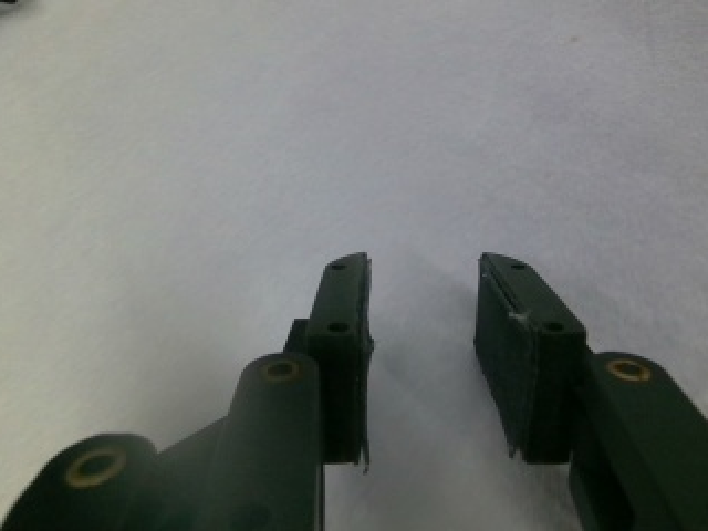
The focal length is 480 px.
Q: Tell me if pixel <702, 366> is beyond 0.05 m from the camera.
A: yes
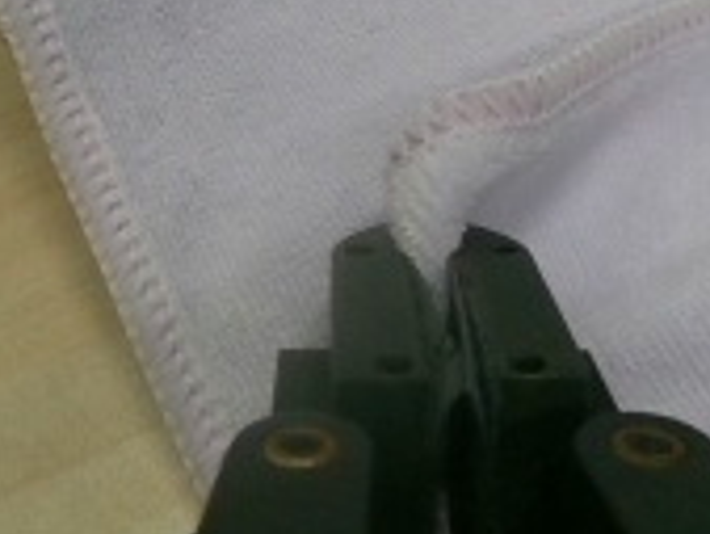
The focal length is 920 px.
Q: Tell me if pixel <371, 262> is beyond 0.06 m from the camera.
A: yes
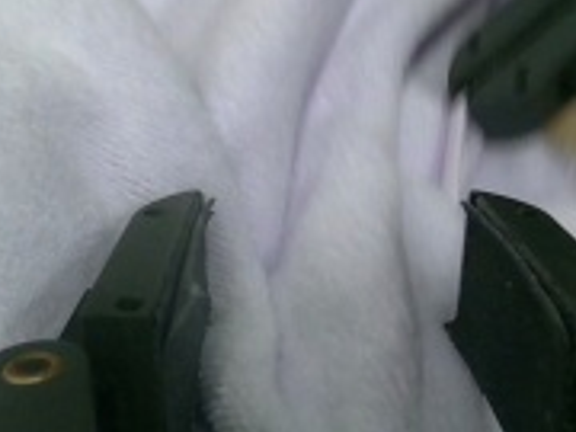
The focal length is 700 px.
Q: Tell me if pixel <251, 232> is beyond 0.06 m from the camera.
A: yes
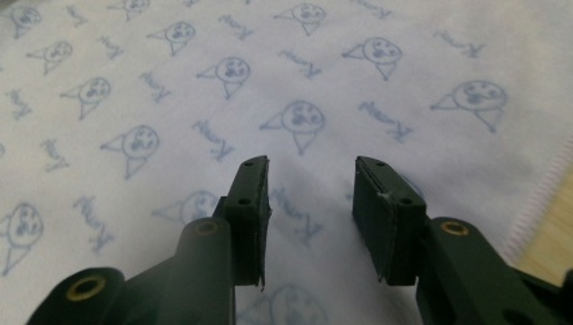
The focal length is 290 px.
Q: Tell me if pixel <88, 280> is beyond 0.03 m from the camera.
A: yes
